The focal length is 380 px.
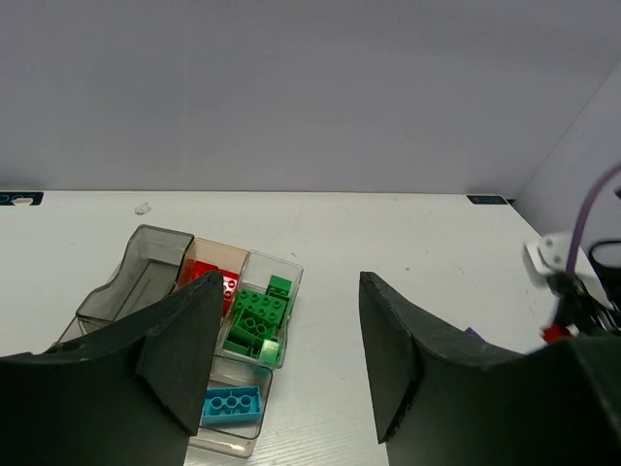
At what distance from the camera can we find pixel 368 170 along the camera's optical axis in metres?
0.780

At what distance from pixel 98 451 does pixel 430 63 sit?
71.5 centimetres

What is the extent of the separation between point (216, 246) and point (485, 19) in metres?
0.564

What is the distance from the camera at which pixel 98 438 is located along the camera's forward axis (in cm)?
6.4

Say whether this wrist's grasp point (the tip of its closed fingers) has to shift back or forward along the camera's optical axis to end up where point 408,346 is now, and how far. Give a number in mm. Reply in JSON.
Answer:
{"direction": "back", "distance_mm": 70}

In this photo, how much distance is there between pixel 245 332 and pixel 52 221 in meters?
0.368

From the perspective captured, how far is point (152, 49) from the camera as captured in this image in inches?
20.57

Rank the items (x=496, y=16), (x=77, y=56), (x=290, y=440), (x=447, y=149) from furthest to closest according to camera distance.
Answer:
(x=447, y=149) > (x=496, y=16) > (x=77, y=56) > (x=290, y=440)

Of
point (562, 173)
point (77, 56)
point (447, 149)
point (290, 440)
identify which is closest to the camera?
point (290, 440)

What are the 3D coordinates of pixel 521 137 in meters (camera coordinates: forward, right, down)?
(0.826, 0.478, -0.217)

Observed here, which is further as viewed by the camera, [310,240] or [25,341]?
[310,240]

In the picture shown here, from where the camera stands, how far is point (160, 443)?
86mm

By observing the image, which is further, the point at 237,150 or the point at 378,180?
the point at 378,180

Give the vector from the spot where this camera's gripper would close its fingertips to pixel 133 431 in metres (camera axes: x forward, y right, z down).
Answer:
(-0.076, -0.028, 0.021)

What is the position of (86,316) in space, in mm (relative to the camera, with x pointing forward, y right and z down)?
(415, -238, 88)

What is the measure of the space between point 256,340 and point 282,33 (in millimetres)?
432

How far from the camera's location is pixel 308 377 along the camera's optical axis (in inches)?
19.26

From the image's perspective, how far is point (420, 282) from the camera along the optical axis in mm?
660

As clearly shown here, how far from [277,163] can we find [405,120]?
9.96 inches

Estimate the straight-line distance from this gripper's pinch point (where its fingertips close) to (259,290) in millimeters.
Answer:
429

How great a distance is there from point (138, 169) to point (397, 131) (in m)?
0.478

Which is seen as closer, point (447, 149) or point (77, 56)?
point (77, 56)

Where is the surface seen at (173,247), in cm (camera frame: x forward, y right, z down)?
(54.9, -18.7, 1.5)

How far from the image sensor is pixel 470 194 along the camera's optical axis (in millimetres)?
915

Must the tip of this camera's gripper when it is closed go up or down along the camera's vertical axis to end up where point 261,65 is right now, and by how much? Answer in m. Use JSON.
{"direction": "up", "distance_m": 0.277}

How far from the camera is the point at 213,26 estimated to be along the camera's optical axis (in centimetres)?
52.3

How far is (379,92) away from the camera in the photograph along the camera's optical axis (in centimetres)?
66.2
